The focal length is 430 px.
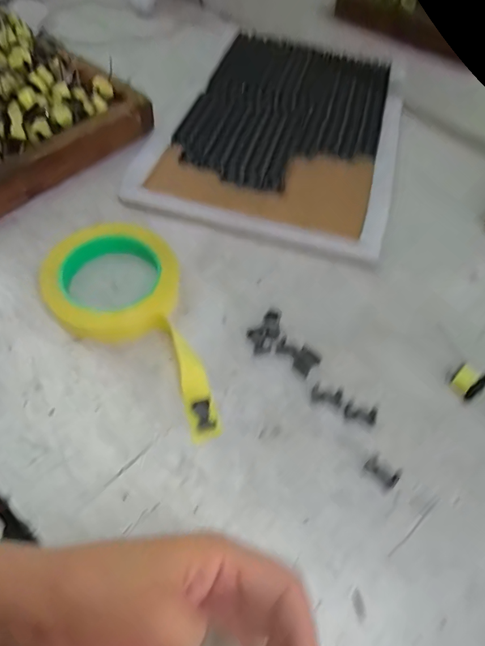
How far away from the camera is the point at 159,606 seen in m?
0.17

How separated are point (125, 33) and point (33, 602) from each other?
62.6 cm

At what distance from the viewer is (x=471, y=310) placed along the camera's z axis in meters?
0.38

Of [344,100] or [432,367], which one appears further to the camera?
[344,100]

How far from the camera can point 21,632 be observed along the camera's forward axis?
183 mm

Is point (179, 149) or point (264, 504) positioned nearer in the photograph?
point (264, 504)

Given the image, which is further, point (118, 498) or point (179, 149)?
point (179, 149)

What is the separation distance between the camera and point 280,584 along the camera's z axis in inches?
7.81

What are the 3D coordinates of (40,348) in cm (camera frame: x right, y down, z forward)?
(-15.8, 2.0, 33.6)

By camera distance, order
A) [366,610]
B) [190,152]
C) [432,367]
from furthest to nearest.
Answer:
[190,152] → [432,367] → [366,610]

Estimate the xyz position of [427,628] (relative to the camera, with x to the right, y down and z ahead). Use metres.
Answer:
(0.111, 0.183, 0.257)

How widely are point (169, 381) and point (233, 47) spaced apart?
1.665ft

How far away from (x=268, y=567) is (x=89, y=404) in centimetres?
17.9

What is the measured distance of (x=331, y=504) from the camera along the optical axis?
289 mm

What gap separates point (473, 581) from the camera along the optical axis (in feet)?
0.90

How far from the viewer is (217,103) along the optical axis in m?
0.50

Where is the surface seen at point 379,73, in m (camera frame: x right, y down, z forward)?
(0.184, -0.337, 0.579)

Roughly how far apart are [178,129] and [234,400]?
0.32 metres

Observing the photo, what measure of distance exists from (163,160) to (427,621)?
0.45 meters

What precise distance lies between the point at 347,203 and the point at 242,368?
21.6 cm

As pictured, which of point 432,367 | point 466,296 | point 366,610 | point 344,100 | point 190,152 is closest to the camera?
point 366,610

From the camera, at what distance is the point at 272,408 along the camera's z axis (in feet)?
1.06

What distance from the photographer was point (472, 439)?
1.046 feet
